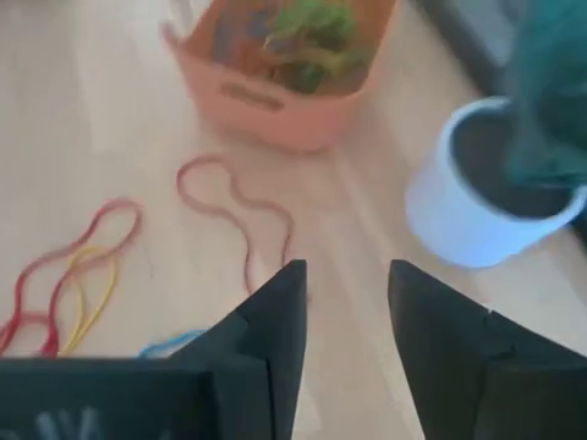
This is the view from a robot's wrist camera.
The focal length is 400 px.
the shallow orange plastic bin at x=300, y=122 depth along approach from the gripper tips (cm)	18.4
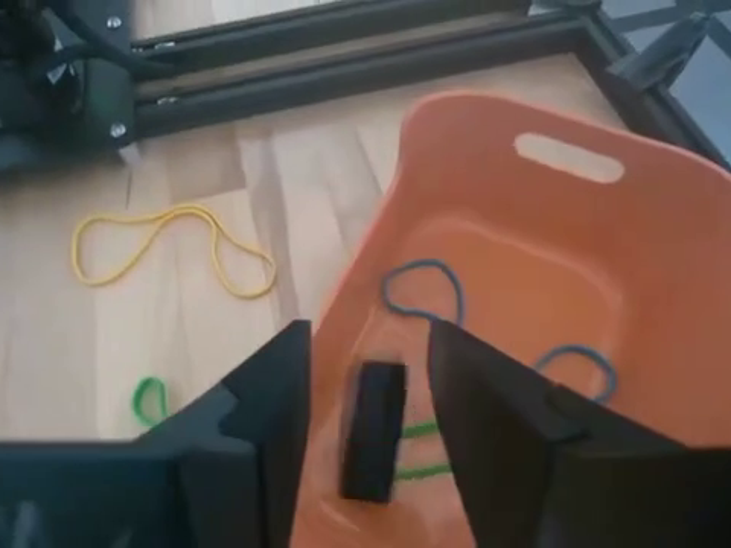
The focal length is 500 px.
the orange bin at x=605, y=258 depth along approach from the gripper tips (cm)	14.2
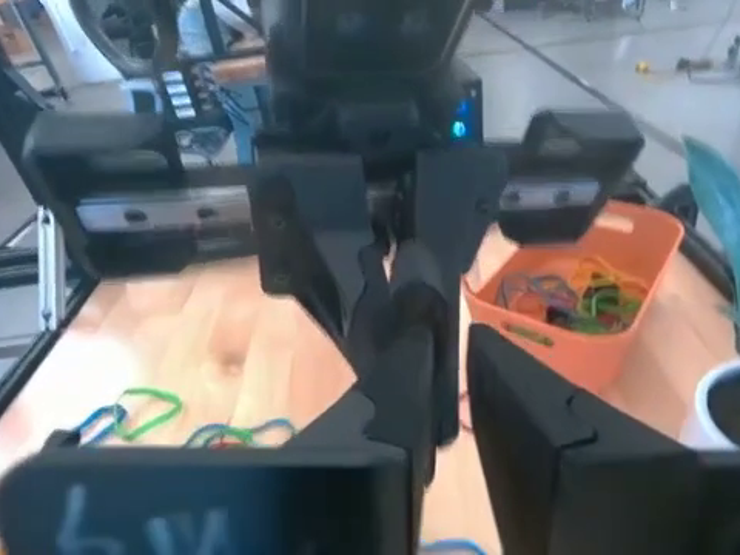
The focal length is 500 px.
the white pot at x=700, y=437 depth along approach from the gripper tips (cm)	15.3
